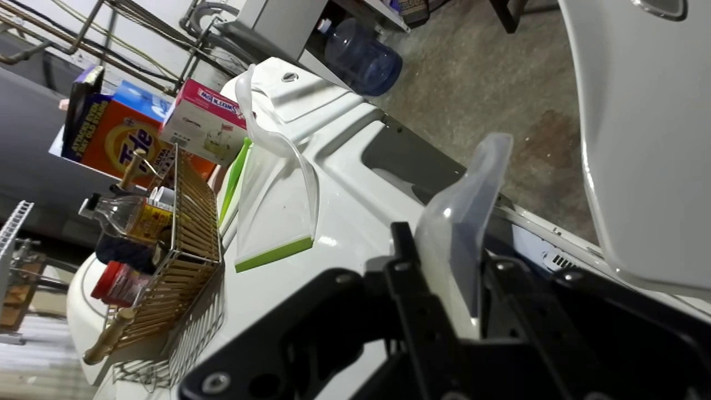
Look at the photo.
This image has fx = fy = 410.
Q1. Are the camera and pixel (211, 136) more than 6 feet apart? (Y/N)
A1. N

Q2. Camera-to-pixel (66, 57) range? Reply in plain English.
A2. The z-distance from the camera to pixel (66, 57) is 6.8 feet.

Q3. Can you tell if pixel (663, 72) is more than 2 feet away from the camera? (Y/N)
A3. N

Q4. Estimate the distance between the camera and pixel (563, 55). Reply in plain English.
A4. The depth at pixel (563, 55) is 5.1 feet.

Q5. What is the distance between the camera and pixel (70, 234)? Reply in plain English.
A5. From the viewpoint of this photo, pixel (70, 234) is 4.7 feet away.

Q6. how far away is pixel (507, 232) from the camera in this shot
Reply in plain English.
A6. Looking through the camera, pixel (507, 232) is about 2.8 feet away.

